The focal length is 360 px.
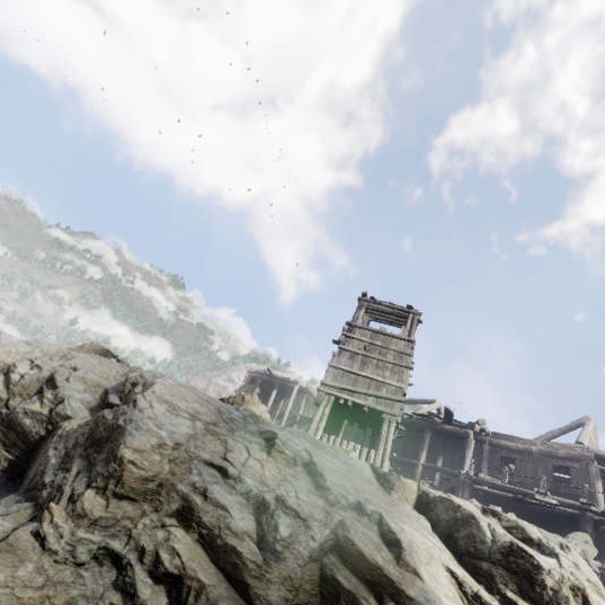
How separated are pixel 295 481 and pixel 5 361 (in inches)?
416

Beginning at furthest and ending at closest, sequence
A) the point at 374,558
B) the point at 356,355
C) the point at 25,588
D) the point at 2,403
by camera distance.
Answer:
the point at 356,355, the point at 2,403, the point at 374,558, the point at 25,588

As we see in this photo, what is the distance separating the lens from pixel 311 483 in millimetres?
7447

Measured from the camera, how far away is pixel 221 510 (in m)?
6.24

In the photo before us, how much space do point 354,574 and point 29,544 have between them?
17.5 ft

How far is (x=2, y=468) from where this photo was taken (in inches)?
362

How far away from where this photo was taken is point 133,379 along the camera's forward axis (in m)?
9.71

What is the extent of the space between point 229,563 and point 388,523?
3156mm

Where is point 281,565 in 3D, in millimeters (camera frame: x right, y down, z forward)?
(-363, 4478, 5915)

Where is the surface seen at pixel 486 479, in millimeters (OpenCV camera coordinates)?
(8791, 8592, 17034)

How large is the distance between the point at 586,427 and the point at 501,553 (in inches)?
672

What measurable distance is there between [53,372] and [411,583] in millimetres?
10788

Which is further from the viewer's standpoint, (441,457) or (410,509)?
(441,457)

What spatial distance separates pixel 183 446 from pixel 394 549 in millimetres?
4502

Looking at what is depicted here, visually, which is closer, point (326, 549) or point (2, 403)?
point (326, 549)

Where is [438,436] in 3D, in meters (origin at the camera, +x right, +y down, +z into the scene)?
(8.37, 8.39, 21.92)

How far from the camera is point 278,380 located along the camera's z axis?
37851 mm

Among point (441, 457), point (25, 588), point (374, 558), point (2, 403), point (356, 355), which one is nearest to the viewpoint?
point (25, 588)

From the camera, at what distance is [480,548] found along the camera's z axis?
758 centimetres

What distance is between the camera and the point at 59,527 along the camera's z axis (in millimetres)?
5535

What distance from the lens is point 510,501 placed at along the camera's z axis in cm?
1780

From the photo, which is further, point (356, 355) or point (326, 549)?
point (356, 355)

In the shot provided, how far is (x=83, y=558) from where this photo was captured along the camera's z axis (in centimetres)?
546
